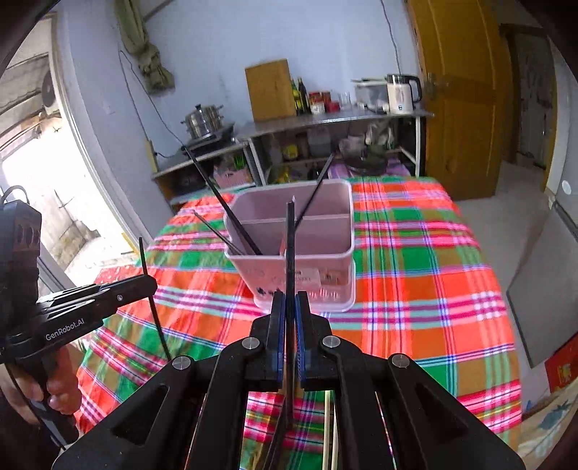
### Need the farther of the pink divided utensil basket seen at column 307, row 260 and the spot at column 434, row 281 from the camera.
spot at column 434, row 281

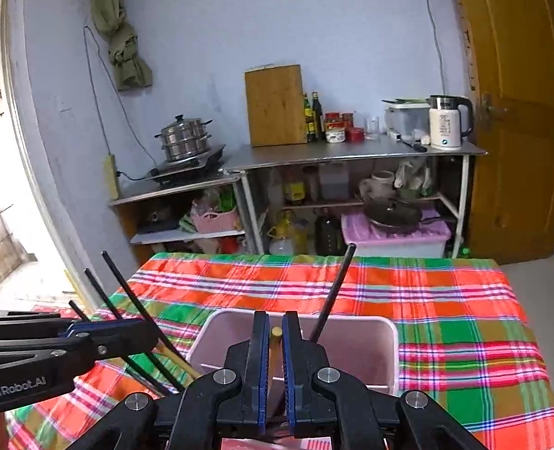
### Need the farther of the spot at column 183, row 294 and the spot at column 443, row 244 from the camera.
spot at column 443, row 244

